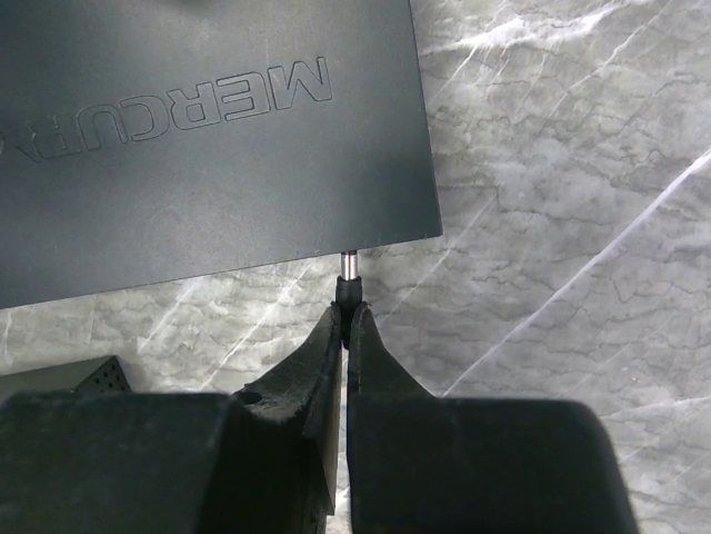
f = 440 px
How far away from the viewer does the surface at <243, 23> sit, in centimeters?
11.6 cm.
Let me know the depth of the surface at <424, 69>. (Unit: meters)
0.139 m.
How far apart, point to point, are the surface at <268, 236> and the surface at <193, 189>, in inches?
1.0 in.
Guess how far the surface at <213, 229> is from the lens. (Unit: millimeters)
128 mm.
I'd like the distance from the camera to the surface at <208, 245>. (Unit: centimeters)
12.9 cm.
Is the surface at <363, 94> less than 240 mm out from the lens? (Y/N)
Y.
